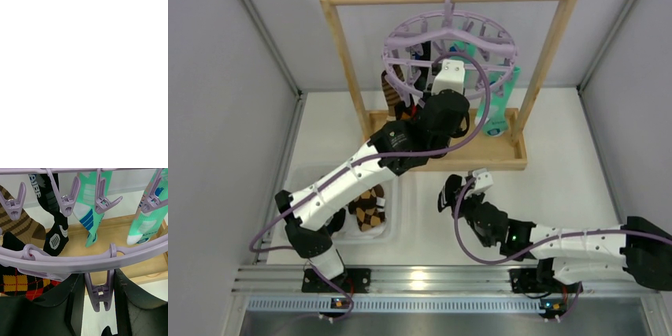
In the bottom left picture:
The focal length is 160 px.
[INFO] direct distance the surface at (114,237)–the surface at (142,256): 48 cm.
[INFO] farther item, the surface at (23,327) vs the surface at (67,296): The surface at (67,296).
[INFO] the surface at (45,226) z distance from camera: 63 cm.
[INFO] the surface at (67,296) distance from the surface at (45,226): 58 cm.
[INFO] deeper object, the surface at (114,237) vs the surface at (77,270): The surface at (114,237).
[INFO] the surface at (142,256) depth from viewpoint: 11 cm.
